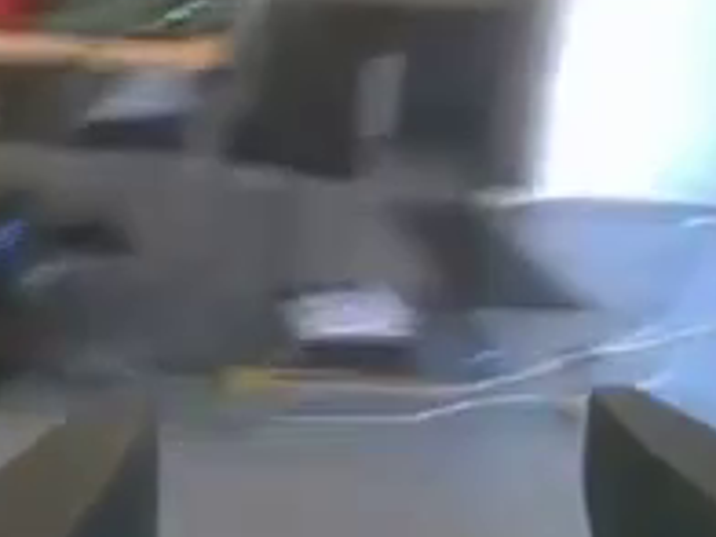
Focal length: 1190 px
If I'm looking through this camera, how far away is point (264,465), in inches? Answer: 104.9 in
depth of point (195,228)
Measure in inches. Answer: 126.8 in
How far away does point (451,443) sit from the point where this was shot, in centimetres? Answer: 288.5 cm
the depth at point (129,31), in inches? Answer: 120.7 in
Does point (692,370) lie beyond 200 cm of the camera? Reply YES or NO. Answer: YES
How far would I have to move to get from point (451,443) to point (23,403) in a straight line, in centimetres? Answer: 105.3 cm
